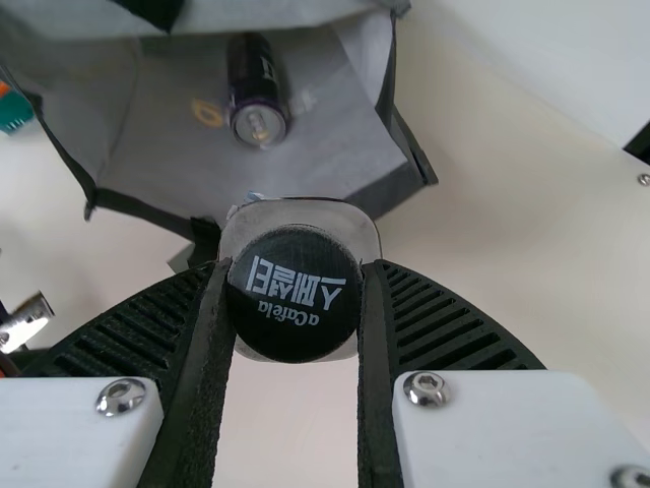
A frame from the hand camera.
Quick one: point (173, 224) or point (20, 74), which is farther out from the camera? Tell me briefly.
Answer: Point (173, 224), it's more distant.
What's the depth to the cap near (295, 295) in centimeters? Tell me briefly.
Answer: It's 10.7 cm away.
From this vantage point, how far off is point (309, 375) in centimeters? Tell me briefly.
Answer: About 37.0 cm from the camera.
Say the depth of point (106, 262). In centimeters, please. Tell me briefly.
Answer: Maybe 43.6 cm.
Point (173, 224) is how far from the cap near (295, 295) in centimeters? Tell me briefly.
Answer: approx 21.9 cm
